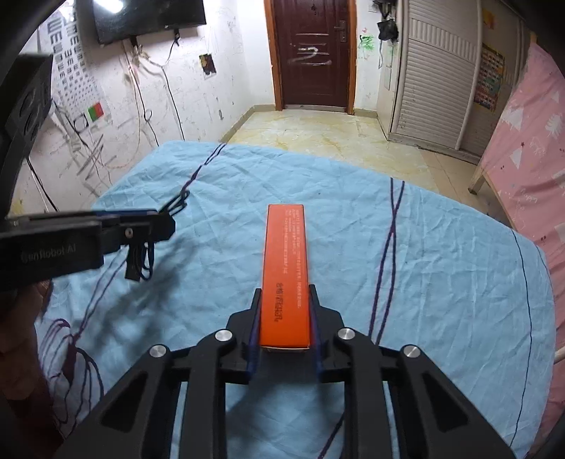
What's the range from the camera to the long orange cardboard box @ x=285, y=261? Answer in inches. -> Somewhere near 4.6 inches.
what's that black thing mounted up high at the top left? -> looks like a tv or monitor
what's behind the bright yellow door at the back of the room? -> the door is dark brown, and it's closed
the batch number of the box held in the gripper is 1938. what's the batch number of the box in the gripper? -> its batch number is 1938.
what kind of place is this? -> it's an indoor room with tiled flooring and scribbled-on white walls.
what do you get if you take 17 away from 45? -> 28
